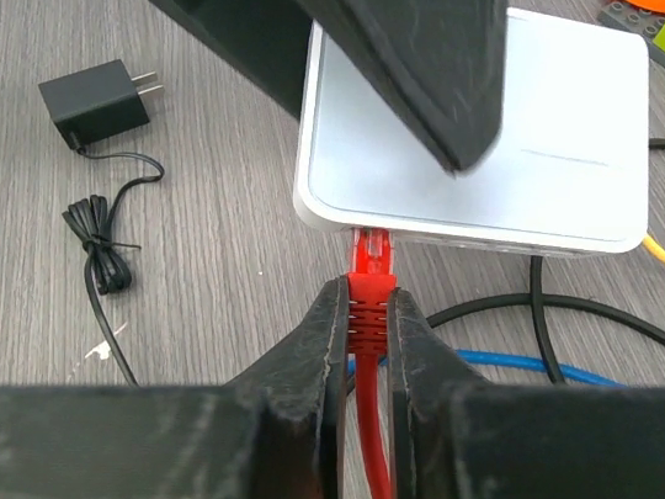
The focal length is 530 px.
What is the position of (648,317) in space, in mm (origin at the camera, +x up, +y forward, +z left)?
(-37, 278, -174)

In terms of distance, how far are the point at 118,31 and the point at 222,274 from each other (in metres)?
0.208

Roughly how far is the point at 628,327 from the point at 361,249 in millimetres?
206

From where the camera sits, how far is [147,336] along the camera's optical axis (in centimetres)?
27.3

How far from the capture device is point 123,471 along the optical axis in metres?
0.033

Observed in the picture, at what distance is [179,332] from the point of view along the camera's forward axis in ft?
0.901

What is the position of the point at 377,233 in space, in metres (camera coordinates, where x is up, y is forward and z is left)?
(0.004, 0.143, -0.012)

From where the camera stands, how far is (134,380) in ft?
0.833

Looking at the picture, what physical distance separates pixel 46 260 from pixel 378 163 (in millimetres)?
226

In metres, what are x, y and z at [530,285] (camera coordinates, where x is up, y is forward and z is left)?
(-0.020, 0.288, -0.110)

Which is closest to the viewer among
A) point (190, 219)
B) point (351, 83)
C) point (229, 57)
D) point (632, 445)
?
point (632, 445)

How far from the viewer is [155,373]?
0.866 feet

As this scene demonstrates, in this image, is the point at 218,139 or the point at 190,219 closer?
the point at 190,219

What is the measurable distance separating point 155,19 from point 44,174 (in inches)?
5.63

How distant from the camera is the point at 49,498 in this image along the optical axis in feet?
0.106

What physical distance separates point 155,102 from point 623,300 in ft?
1.007

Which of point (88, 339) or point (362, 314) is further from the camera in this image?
point (88, 339)

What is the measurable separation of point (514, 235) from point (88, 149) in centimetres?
27.5

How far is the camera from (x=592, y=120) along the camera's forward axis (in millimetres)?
148

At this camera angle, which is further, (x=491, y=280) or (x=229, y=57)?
(x=491, y=280)

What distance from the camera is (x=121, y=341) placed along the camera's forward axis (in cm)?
27.2

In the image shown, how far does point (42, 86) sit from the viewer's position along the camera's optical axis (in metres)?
0.319

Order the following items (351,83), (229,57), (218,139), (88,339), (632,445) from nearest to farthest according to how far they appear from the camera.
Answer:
(632,445) < (351,83) < (229,57) < (88,339) < (218,139)
